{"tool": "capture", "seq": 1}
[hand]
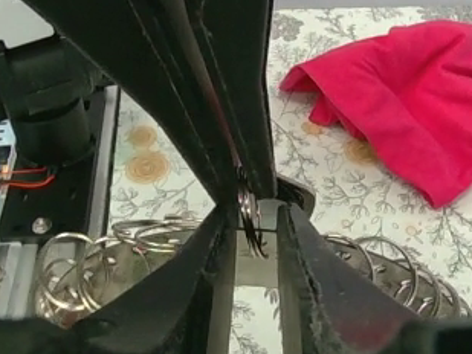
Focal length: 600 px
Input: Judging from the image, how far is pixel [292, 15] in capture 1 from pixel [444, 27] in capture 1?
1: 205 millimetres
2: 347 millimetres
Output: 1
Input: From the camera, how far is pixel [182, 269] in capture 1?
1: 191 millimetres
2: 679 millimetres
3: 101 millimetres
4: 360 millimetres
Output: 3
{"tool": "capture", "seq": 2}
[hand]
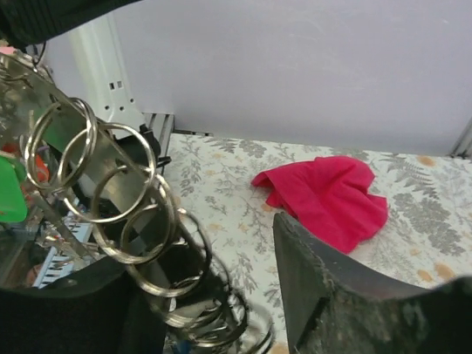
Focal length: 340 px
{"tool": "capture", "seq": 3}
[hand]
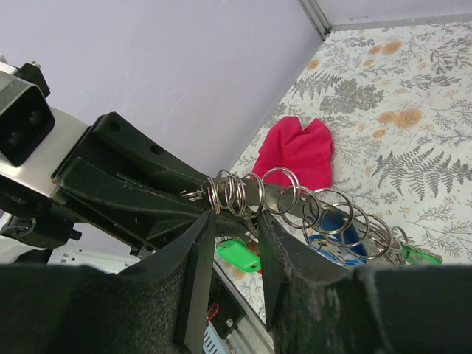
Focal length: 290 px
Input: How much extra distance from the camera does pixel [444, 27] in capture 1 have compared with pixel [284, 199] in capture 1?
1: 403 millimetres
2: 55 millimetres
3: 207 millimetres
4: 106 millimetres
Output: 1
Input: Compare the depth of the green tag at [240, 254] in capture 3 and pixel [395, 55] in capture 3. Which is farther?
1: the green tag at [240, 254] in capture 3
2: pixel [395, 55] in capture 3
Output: 2
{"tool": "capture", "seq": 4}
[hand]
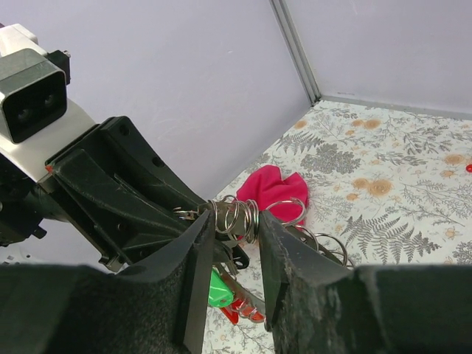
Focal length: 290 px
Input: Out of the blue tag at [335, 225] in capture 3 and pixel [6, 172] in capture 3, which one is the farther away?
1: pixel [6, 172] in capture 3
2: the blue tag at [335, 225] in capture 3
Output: 1
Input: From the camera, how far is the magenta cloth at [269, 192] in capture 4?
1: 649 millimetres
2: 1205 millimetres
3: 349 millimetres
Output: 1
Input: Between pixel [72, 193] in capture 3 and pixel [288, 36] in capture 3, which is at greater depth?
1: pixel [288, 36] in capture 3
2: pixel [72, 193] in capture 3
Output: 1
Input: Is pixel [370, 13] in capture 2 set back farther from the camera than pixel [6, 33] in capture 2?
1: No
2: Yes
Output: 2
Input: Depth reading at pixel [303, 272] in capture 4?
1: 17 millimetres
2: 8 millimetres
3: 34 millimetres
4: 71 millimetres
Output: 4
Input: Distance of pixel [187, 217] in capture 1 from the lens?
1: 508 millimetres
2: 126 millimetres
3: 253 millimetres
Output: 1
